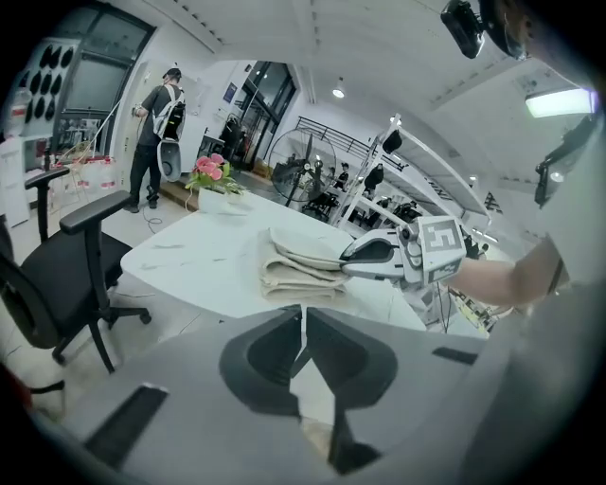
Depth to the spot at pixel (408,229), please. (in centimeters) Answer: 19.7 centimeters
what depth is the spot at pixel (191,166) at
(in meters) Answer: 2.109 meters
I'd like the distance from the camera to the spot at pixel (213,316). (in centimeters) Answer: 15.6 centimeters
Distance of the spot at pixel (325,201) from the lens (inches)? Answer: 111.1 inches
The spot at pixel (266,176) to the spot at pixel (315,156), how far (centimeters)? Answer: 458.7 centimeters
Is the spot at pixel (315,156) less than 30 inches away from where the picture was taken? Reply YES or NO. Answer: NO
